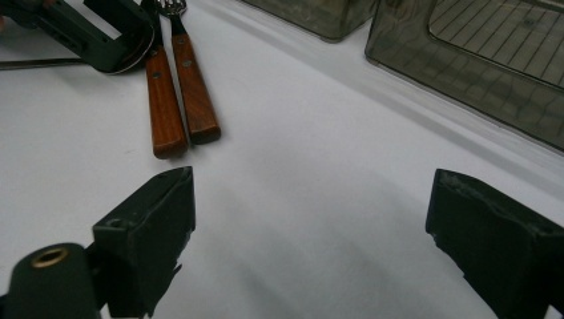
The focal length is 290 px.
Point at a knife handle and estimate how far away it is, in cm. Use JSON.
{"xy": [166, 128], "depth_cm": 15.0}
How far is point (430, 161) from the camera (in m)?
0.15
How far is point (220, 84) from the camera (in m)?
0.18
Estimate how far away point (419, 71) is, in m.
0.18
